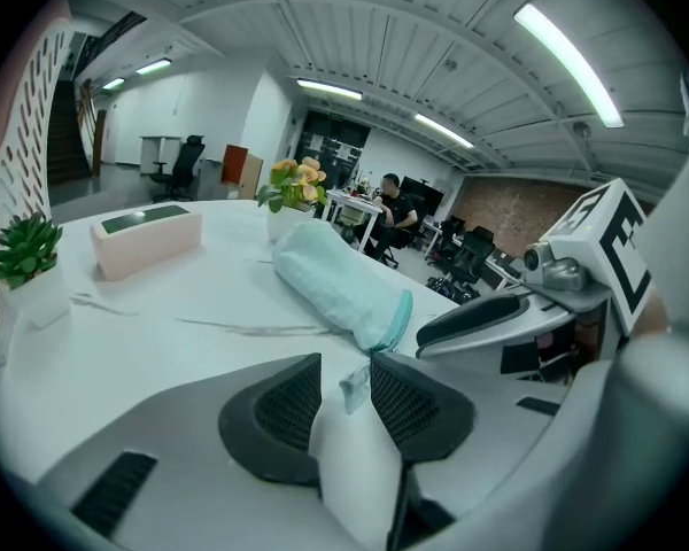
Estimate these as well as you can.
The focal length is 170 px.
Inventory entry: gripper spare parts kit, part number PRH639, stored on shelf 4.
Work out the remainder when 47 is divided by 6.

The remainder is 5.

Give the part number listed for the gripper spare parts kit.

The part number is PRH639.

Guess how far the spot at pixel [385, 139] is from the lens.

3.6 m, roughly.

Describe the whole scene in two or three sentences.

A gripper with dark textured fingertips reaches over a white table holding a pale blue pouch, two potted plants and a pale pink box-like object with a dark panel. Behind it is an office with desks, black chairs and a seated person in dark clothes. Long bright lights hang from the white ceiling, and there is a brick wall on the right.

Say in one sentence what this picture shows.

It shows a wide-angle view of a gripper near a pale blue pouch on a white table, with an office in the background.

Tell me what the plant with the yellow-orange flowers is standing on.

It is standing on the white table.

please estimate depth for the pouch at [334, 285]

I'd say 0.2 m.

